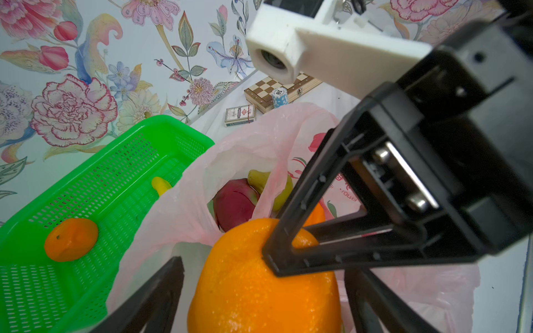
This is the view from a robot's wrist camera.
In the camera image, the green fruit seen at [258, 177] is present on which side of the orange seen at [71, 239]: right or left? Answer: right
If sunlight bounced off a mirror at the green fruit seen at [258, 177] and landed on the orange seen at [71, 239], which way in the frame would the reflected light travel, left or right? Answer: left
